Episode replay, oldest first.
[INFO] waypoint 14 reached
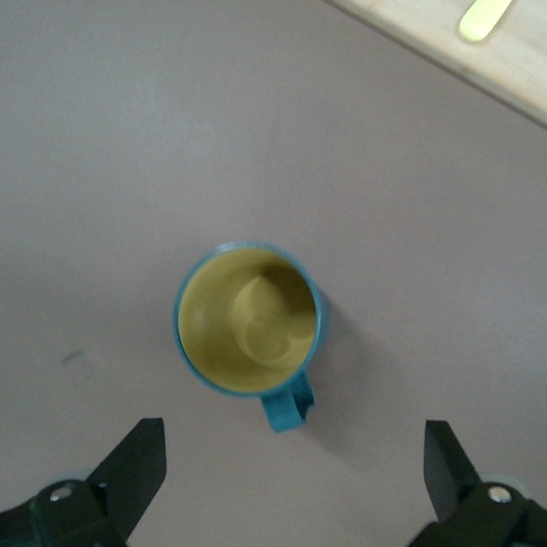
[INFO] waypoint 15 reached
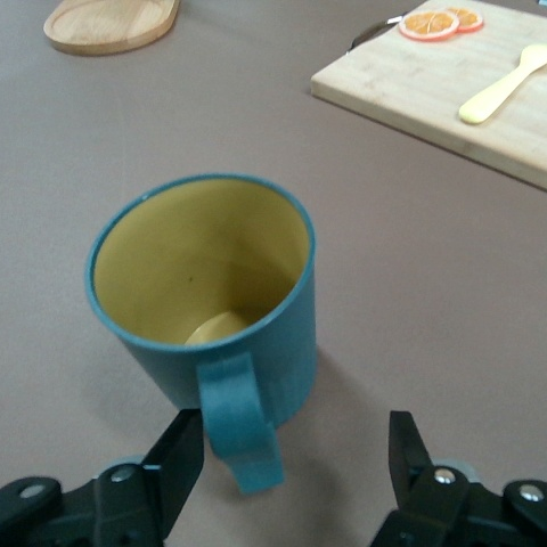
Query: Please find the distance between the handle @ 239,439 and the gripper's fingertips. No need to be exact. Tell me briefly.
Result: The straight-line distance between the gripper tips and the handle @ 239,439 is 36 mm.
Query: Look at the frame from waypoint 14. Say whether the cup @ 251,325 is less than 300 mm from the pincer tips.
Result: Yes.
